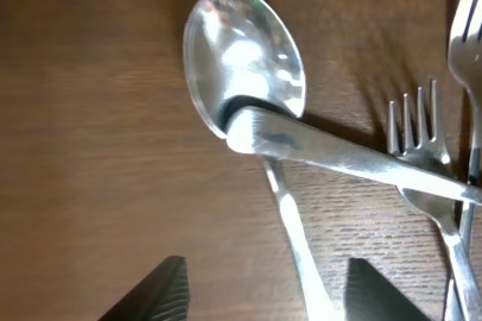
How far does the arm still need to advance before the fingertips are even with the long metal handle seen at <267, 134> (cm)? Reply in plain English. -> Only counting the approach direction, the long metal handle seen at <267, 134> is forward of the fingertip plane by 6.4cm.
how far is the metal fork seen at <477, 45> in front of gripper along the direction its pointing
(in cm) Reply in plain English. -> Only counting the approach direction, the metal fork seen at <477, 45> is forward of the fingertip plane by 8.4cm.
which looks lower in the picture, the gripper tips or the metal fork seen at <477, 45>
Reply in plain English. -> In the picture, the gripper tips appear lower than the metal fork seen at <477, 45>.
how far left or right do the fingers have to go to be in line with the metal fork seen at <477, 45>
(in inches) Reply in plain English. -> I need to move sideways to line up with the metal fork seen at <477, 45>, and the move is 3.4in right.
